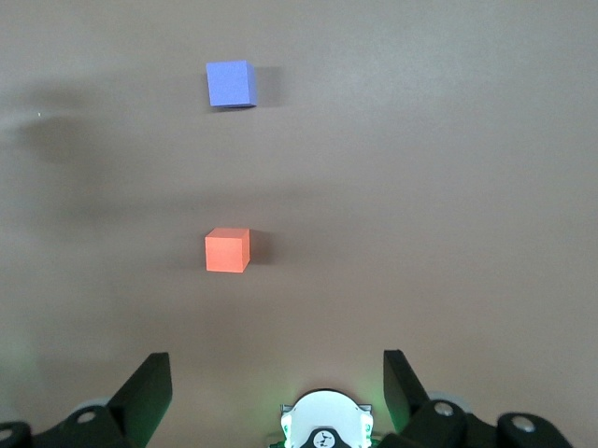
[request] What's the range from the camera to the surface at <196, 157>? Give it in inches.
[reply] I'd estimate 24.6 inches.
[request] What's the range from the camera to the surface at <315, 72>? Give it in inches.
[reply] I'd estimate 22.6 inches.
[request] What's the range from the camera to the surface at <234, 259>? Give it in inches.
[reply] I'd estimate 23.8 inches.
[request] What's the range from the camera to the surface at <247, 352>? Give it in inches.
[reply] I'd estimate 28.5 inches.
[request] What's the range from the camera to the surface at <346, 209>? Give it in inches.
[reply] I'd estimate 24.9 inches.
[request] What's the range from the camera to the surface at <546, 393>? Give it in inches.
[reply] I'd estimate 27.8 inches.
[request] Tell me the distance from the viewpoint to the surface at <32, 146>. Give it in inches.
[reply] Roughly 25.1 inches.
